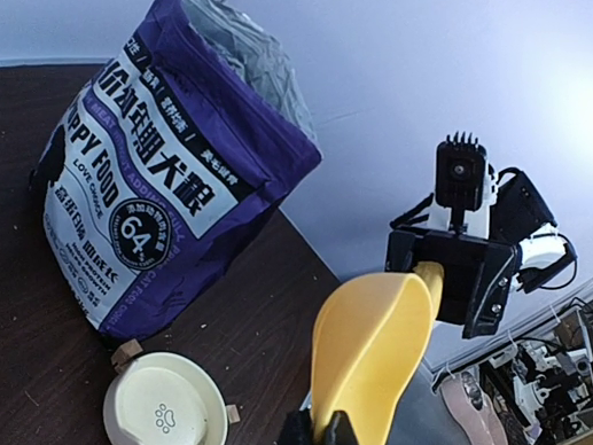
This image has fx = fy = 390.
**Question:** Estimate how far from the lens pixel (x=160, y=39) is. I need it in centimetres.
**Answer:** Roughly 26.0 cm.

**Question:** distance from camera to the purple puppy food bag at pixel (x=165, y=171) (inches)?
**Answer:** The purple puppy food bag at pixel (x=165, y=171) sits about 11.2 in away.

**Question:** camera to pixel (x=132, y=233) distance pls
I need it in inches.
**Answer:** Maybe 12.0 in.

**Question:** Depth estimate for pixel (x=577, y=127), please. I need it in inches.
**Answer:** Depth: 23.4 in.

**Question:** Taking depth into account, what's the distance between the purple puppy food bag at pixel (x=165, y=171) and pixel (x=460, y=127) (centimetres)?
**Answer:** They're about 60.0 cm apart.

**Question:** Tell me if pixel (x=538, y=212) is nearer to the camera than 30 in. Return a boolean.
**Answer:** True

